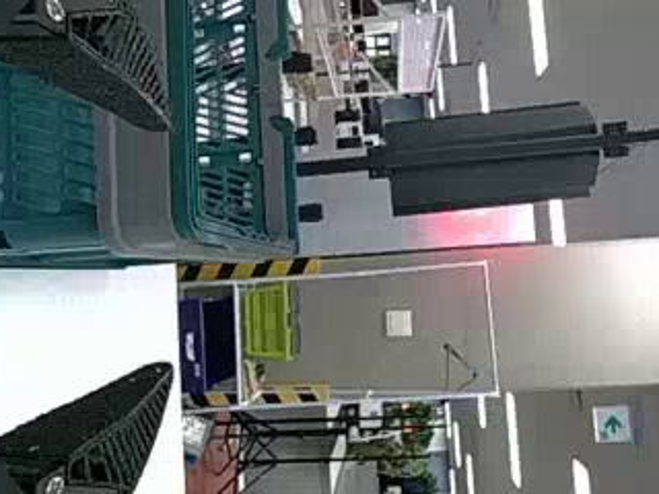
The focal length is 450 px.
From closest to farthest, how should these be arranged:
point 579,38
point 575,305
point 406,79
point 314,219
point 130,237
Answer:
point 130,237, point 314,219, point 575,305, point 406,79, point 579,38

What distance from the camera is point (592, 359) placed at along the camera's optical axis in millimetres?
2042

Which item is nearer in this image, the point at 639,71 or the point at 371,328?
the point at 371,328

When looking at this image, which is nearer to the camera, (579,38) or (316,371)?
(316,371)

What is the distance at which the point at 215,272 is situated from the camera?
7.693ft

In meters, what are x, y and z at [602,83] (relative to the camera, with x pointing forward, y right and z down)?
(3.000, 1.903, -1.142)

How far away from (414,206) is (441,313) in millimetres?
777

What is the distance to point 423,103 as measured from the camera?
734.7 cm

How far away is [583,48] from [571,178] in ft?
7.98

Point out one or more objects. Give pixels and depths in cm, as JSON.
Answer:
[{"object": "grey wall", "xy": [618, 309], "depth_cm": 204.2}]

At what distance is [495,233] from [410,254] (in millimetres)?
440

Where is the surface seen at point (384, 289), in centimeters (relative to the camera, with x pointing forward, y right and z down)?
(222.8, 27.5, 21.1)

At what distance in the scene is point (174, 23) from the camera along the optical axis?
0.914ft

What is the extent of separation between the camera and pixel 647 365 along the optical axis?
2.00 meters

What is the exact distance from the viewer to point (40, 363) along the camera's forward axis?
451 millimetres

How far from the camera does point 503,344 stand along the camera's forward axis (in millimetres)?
2115

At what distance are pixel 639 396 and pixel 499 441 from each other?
2079 millimetres

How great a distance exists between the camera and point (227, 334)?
2093mm
